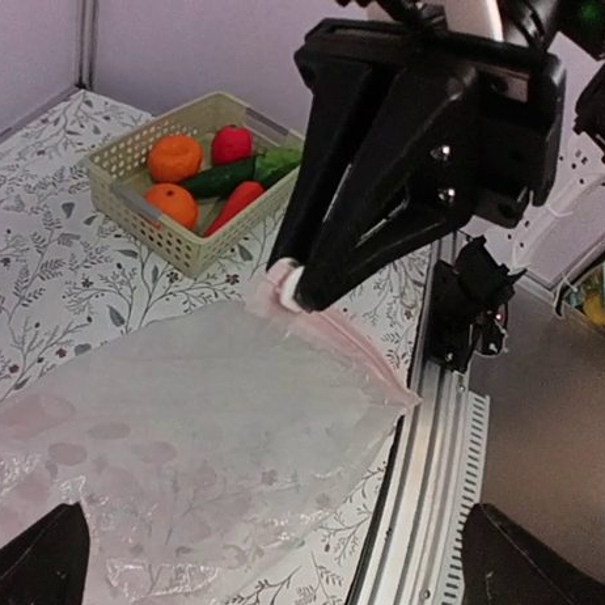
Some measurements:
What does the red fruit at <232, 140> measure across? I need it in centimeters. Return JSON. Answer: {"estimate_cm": 6.0}
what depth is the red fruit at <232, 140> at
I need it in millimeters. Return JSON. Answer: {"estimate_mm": 637}
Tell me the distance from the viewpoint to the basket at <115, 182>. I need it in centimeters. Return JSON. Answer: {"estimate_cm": 49.4}
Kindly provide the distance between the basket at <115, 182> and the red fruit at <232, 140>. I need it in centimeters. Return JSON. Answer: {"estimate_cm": 21.6}
